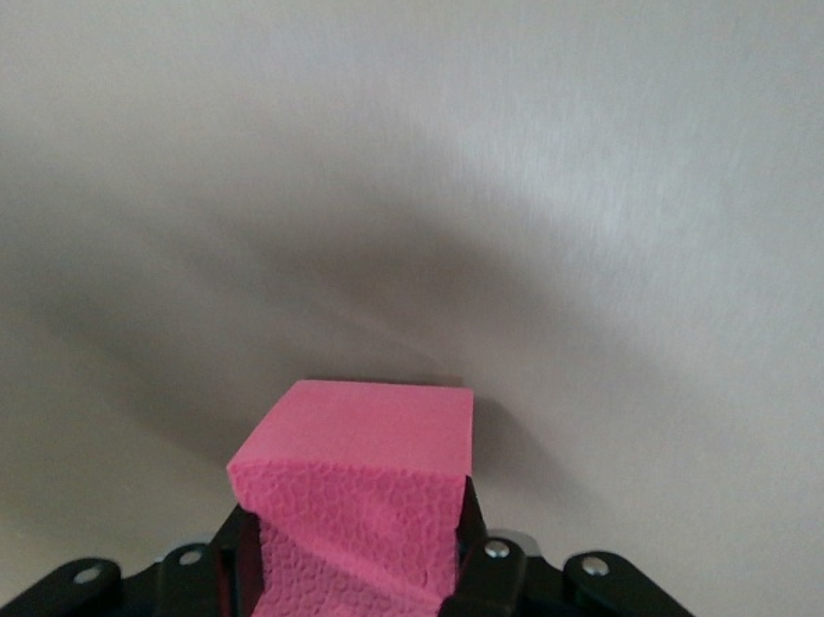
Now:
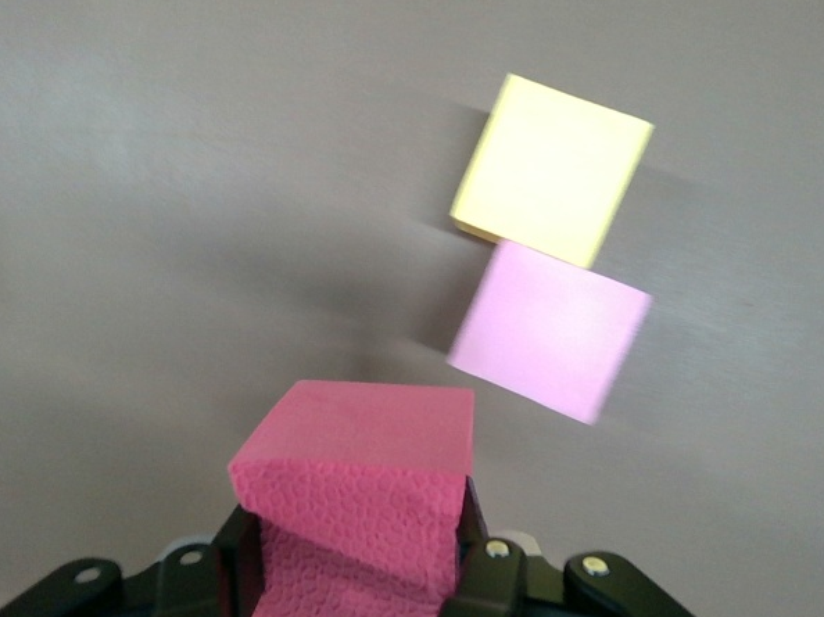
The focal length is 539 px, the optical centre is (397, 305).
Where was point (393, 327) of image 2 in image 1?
out of view
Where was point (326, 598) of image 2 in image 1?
moved
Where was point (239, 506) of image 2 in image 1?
on the gripper
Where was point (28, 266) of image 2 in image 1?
out of view
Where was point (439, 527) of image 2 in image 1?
moved
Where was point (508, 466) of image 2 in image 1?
out of view
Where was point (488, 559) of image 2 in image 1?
on the gripper
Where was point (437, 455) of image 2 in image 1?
moved
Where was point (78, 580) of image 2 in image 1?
on the gripper
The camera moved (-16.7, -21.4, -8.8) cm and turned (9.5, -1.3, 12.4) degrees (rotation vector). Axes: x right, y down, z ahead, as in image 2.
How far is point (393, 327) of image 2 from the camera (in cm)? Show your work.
Same point in image 1: out of view, so can't triangulate
Estimated depth: about 29.1 cm
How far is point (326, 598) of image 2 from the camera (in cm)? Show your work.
Same point in image 1: it moved, so can't triangulate
Estimated depth: about 13.4 cm
